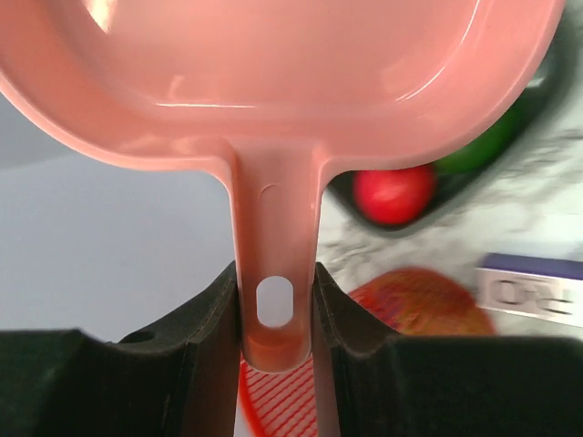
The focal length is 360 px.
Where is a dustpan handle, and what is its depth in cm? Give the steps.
Pixel: (278, 186)
Endpoints: (236, 256), (314, 258)
Apparent span = sqrt((314 - 236)^2 + (258 - 256)^2) = 78 px
Actual span ≈ 2.4 cm
Depth = focal length * actual span / apparent span = 360 * 2.4 / 78 = 11.1 cm
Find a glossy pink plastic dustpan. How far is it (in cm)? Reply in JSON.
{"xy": [274, 96], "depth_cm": 11.5}
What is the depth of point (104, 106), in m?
0.103
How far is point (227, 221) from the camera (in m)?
0.573
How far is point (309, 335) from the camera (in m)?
0.125
